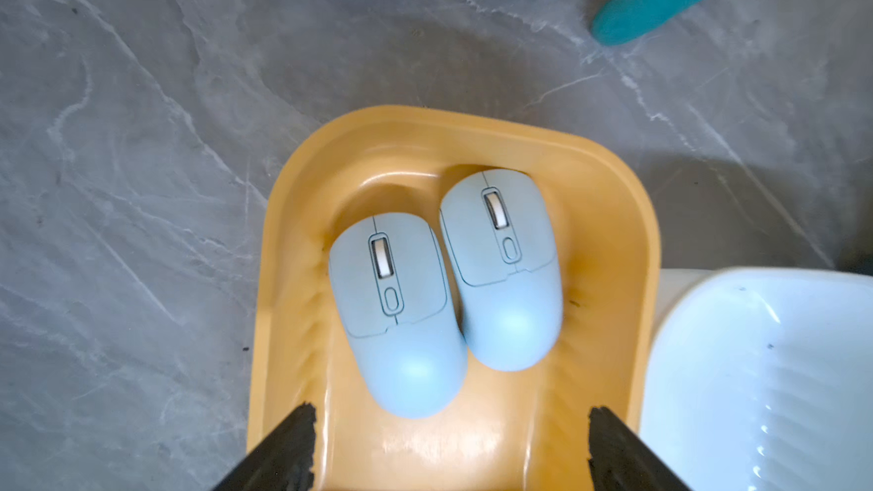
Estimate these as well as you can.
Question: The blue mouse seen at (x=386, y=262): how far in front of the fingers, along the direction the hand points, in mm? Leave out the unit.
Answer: 82

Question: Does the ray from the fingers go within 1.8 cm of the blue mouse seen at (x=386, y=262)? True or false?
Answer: false

